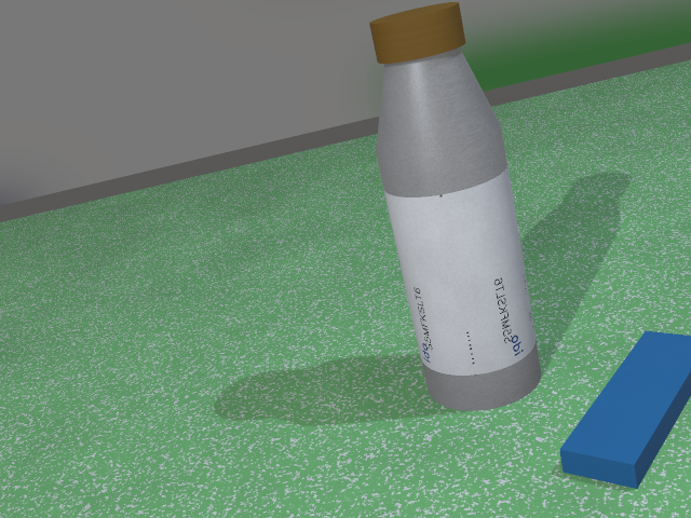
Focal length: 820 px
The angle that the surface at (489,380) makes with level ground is 90°.
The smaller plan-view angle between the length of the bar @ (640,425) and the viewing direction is 42°.
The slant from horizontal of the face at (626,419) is 0°.
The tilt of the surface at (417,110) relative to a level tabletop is 72°.
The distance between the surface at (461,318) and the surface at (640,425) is 7cm.
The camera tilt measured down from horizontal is 20°.
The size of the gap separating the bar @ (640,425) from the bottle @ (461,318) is 3cm.
